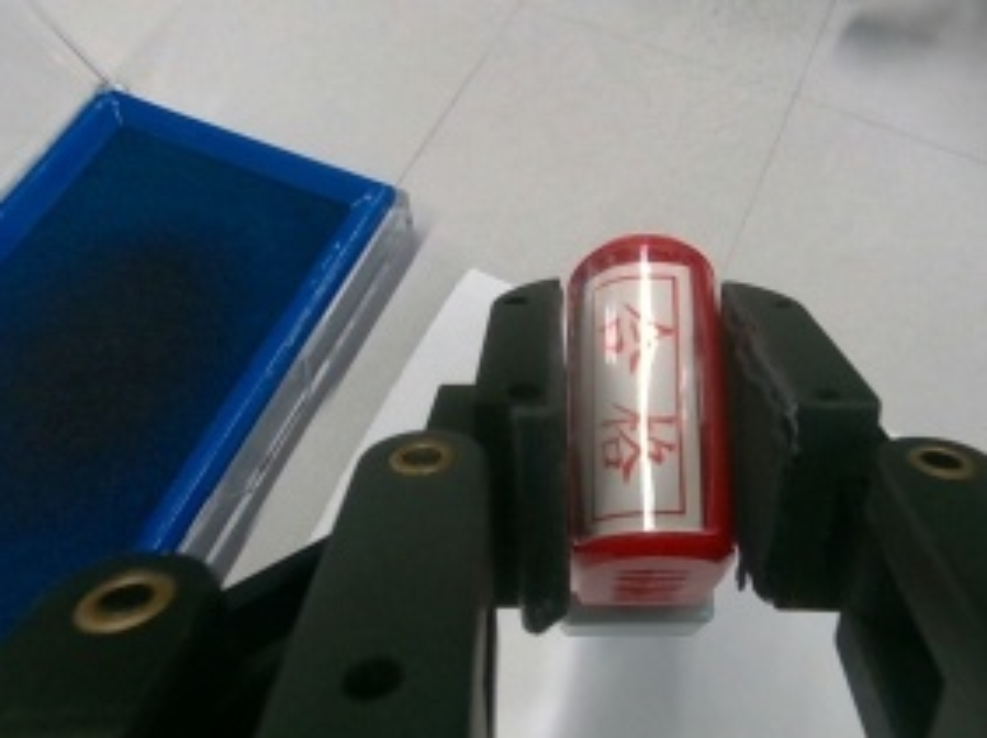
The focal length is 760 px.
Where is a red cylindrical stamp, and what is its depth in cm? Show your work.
Pixel: (645, 414)
Endpoints: (646, 235), (652, 603)
Span in the image = √((652 − 646)² + (603 − 235)²) = 368 px
True span ≈ 5.3 cm
Distance = focal length × true span ÷ span in the image = 760 × 5.3 ÷ 368 = 10.9 cm
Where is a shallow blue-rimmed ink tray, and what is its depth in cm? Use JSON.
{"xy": [85, 386], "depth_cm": 16.3}
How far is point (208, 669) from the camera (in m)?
0.061
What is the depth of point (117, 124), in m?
0.192
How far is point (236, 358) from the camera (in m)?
0.168
